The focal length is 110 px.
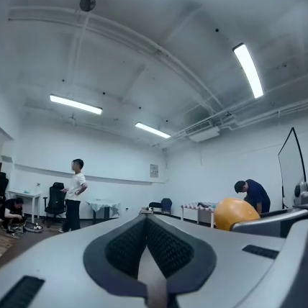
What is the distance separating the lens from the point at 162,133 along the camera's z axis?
353.7 cm

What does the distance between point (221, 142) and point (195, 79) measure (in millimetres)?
2356

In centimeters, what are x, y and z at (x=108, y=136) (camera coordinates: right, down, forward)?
(-179.4, -71.2, 406.5)

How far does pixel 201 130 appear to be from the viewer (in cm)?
348.9

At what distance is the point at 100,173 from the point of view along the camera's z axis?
3575 mm

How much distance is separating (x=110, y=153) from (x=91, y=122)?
1409 mm

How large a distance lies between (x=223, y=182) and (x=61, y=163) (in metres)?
5.369

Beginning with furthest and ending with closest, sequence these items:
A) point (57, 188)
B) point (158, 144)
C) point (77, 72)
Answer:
1. point (158, 144)
2. point (57, 188)
3. point (77, 72)

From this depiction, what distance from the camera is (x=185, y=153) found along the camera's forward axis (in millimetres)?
4691

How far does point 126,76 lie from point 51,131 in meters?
3.073

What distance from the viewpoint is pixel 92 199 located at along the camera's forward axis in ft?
9.997

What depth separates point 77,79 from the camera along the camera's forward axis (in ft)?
6.879

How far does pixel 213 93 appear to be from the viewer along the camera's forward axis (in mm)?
2670

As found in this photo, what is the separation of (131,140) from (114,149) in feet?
2.933

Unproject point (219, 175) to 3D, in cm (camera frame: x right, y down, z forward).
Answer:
(224.6, 72.4, 340.2)

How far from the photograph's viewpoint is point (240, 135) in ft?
10.224

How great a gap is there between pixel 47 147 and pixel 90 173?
169.5 cm

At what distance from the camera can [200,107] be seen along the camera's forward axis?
3.268m

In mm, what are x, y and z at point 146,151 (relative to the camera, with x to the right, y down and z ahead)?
(-345, -117, 5008)

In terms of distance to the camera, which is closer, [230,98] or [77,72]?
[77,72]

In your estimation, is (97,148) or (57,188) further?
(97,148)

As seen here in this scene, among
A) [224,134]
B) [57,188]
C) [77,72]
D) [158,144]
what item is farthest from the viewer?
[158,144]

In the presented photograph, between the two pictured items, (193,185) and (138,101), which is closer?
(138,101)
